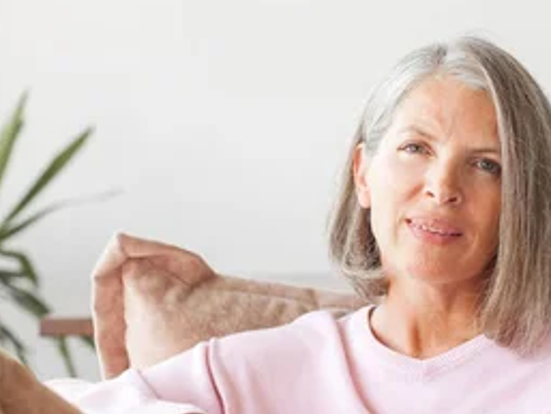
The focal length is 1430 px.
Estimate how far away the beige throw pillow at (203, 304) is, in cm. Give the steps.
Edge pixels: (100, 370), (353, 297)
Real size: about 31.3 cm
Size in the image = sqrt((353 - 100)^2 + (370 - 297)^2) = 263 px
Distance = focal length * real size / size in the image = 1430 * 31.3 / 263 = 170.2 cm
